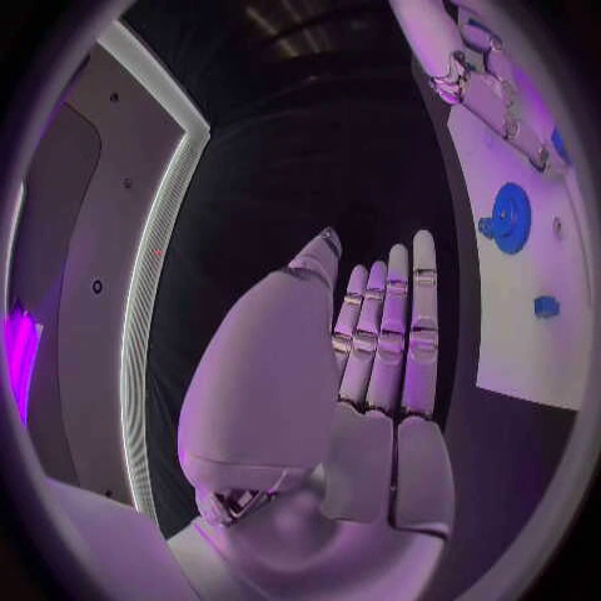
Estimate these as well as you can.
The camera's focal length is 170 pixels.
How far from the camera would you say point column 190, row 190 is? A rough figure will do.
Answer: Approximately 1118 millimetres.
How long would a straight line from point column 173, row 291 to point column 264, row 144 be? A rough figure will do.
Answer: Approximately 929 millimetres.
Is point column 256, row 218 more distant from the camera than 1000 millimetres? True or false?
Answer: False.
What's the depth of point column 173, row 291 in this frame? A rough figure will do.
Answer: Approximately 868 millimetres.
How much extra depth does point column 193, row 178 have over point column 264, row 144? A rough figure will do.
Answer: Approximately 280 millimetres.
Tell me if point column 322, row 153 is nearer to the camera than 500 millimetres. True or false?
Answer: False.
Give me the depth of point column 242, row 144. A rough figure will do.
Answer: Approximately 998 millimetres.
